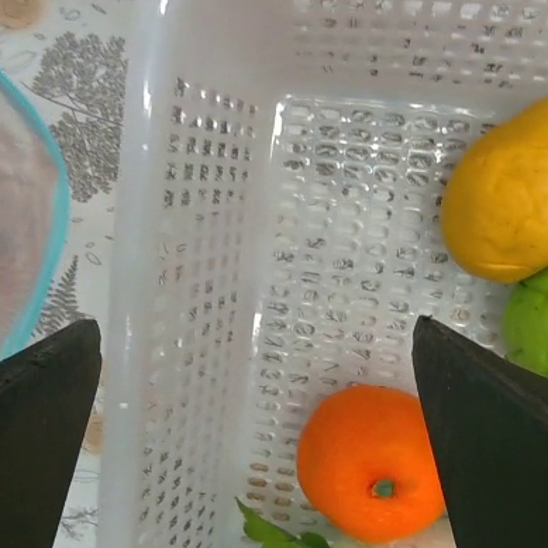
[request] From the middle of the image, which direction, right or left, should a sideways sweep go so that it reaches the border having never met the yellow mango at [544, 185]?
[reply] left
[request] If the robot turned its wrist camera as little as possible so that the yellow mango just slipped out of view, would it turn right or left?
[reply] left
